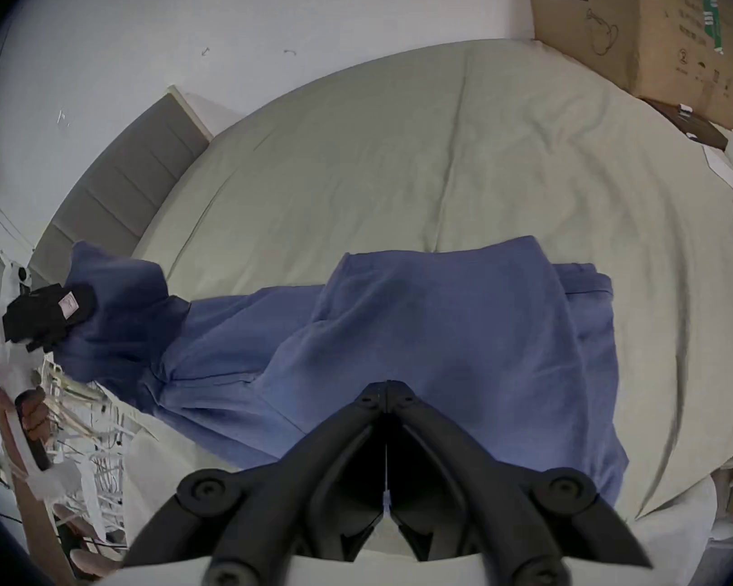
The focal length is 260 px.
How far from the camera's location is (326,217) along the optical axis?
0.286 meters

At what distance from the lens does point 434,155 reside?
273 millimetres

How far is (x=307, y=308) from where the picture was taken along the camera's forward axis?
0.217 meters

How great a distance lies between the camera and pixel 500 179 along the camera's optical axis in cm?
22.2

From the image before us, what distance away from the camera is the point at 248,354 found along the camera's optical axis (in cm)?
21.5

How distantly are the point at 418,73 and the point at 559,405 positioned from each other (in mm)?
680

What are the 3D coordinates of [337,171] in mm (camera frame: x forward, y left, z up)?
(328, 42, 166)

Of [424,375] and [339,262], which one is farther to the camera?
[339,262]

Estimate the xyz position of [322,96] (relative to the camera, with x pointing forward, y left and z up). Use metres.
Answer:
(0.578, 0.133, 0.547)

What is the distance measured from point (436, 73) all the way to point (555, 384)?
626 millimetres

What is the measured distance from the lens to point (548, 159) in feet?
0.691

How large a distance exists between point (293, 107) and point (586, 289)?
0.831m

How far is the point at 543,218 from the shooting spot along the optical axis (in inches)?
7.32

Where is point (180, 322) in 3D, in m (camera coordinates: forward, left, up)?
(0.280, 0.242, -0.041)

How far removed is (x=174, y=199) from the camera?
684mm

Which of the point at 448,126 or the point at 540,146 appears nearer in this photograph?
the point at 540,146

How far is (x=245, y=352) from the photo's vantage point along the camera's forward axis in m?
0.217

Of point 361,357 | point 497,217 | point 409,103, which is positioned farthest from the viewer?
point 409,103

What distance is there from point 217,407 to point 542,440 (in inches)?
10.10

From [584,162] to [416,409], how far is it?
311 mm

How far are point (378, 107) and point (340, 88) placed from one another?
11.32 inches

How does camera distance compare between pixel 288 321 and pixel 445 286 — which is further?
pixel 288 321

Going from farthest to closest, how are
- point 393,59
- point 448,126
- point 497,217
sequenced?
point 393,59
point 448,126
point 497,217
